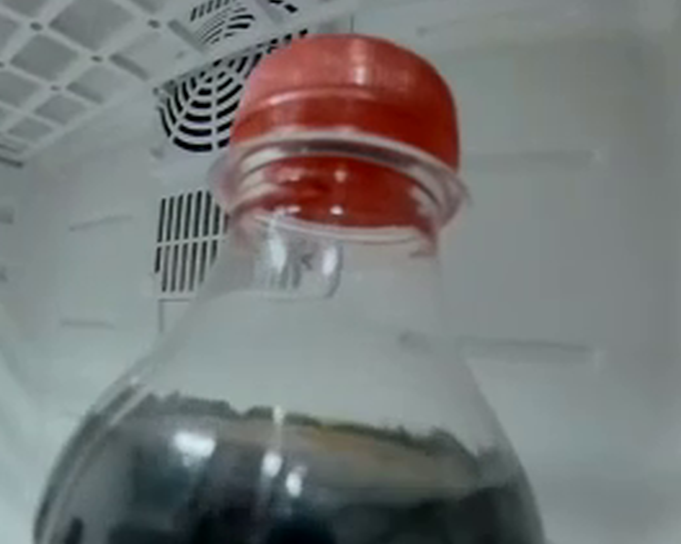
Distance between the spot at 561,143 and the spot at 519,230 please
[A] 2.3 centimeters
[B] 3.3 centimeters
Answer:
B
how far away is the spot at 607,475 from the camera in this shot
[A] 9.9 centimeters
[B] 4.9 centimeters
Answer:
A
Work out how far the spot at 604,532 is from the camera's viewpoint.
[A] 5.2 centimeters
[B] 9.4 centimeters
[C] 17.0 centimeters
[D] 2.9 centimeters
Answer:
B
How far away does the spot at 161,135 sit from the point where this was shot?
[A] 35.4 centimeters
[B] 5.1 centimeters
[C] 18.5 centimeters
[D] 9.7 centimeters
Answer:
C
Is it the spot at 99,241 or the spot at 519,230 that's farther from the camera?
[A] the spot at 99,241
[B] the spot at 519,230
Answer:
A
